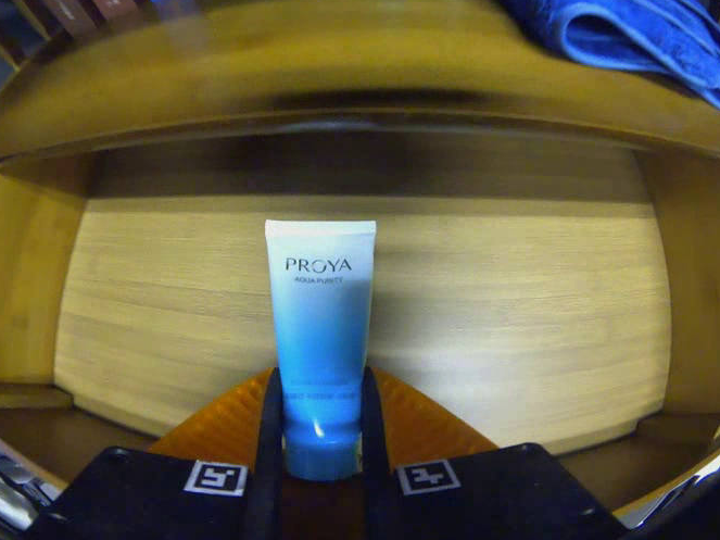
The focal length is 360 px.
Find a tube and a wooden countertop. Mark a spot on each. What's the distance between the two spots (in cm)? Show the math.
Tube: pixel (320, 324), depth ≈ 11.8 cm
Wooden countertop: pixel (318, 61), depth ≈ 13.8 cm
Offset across the image ≈ 12.1 cm
Depth offset = 13.8 - 11.8 = 2.0 cm
Straight-line distance = sqrt(offset across the image^2 + depth offset^2) = sqrt(12.1^2 + 2.0^2) = 12.3 cm
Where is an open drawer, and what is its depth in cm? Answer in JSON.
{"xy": [506, 306], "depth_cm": 19.5}
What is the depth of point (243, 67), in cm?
14.3
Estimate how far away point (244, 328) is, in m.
0.216
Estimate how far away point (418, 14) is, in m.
0.149
